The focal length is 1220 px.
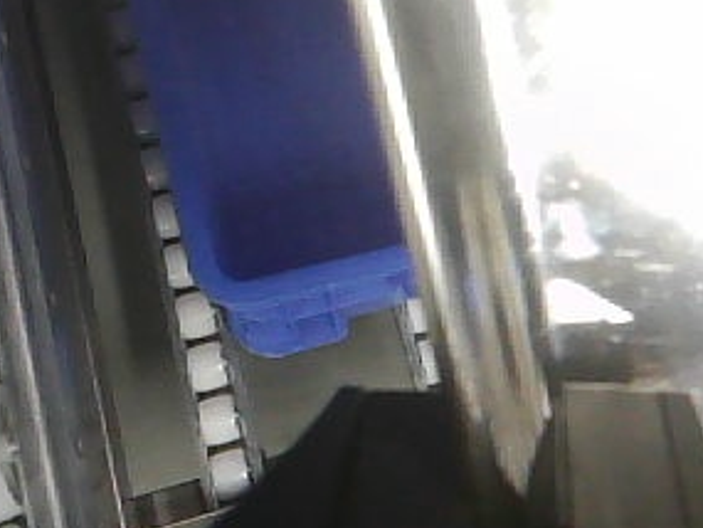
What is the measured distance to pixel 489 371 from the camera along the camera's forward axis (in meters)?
0.12

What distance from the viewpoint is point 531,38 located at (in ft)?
0.39

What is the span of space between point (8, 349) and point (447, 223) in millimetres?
170

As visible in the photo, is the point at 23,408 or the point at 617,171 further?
the point at 23,408

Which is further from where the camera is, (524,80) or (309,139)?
(309,139)

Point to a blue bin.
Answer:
[218, 1]

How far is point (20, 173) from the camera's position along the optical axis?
0.28 meters

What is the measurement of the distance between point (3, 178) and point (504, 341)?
18.3cm

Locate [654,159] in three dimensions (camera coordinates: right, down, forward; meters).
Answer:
(0.031, -0.011, 0.124)

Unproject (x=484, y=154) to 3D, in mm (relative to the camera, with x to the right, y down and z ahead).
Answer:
(13, -11, 120)

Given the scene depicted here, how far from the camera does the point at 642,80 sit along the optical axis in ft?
0.40

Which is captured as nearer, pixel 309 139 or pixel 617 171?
pixel 617 171

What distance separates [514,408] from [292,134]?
0.52 metres

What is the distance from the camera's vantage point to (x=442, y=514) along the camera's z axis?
0.10 metres

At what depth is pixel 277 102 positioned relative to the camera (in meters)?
0.63

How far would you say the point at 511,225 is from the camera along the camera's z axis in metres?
0.12

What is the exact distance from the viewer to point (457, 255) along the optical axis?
117mm

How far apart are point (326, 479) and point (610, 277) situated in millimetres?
42
